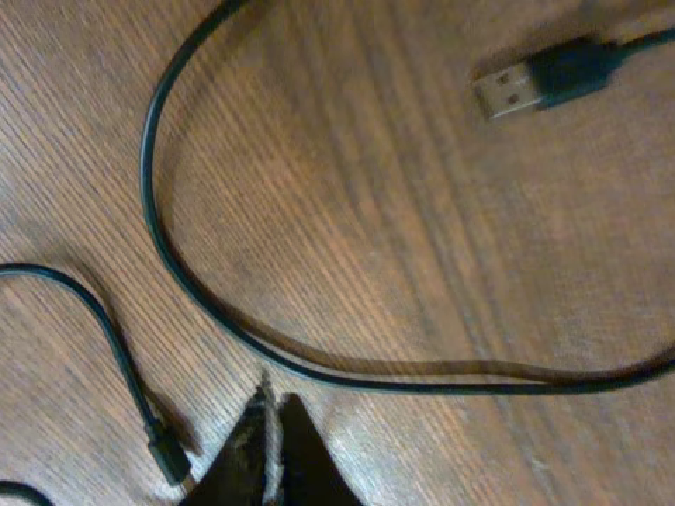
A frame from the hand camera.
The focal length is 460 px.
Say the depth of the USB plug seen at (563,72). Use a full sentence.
From the viewpoint of this photo, the USB plug seen at (563,72) is 12.0 centimetres away.

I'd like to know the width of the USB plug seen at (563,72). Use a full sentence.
The real width of the USB plug seen at (563,72) is roughly 1.5 centimetres.

